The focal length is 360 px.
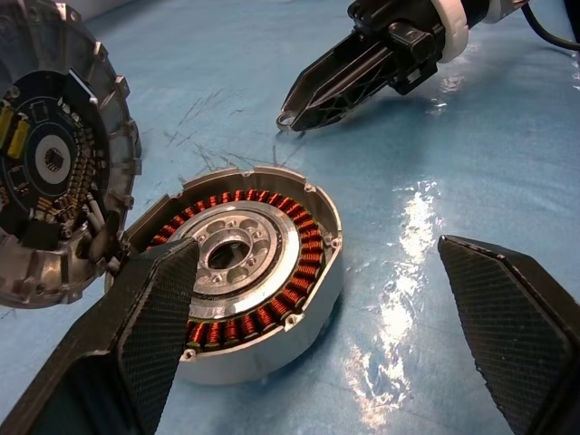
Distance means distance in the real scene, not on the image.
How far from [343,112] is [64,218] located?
17.3 cm

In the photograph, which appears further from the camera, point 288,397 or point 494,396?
point 288,397

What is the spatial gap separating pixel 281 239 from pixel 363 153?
10.7cm

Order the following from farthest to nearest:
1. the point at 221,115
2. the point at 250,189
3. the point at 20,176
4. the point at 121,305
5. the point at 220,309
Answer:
the point at 221,115 > the point at 250,189 > the point at 220,309 > the point at 20,176 > the point at 121,305

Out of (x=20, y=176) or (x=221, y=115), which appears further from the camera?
(x=221, y=115)

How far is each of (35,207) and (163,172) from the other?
5.54 inches

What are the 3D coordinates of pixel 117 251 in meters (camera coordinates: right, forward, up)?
(-0.069, 0.142, -0.013)

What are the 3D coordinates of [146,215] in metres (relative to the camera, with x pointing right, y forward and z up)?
(-0.064, 0.158, 0.002)

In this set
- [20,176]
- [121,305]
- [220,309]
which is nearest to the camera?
[121,305]

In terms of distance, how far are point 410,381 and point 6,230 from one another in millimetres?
134

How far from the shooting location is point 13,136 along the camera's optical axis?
0.10 m

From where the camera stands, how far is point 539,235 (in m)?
0.16

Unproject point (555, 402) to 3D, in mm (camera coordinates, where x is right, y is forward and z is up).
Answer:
(46, 61, -32)

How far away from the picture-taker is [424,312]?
14.4 centimetres

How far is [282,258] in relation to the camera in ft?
0.45

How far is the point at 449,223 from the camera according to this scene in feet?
0.57

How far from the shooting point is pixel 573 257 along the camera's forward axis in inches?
5.95

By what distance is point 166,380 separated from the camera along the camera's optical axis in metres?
0.08

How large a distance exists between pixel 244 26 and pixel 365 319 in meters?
0.45

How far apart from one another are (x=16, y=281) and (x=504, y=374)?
12.3 cm

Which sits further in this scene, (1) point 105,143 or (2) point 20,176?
(1) point 105,143

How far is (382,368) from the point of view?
13.0 cm

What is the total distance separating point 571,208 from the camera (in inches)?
6.70
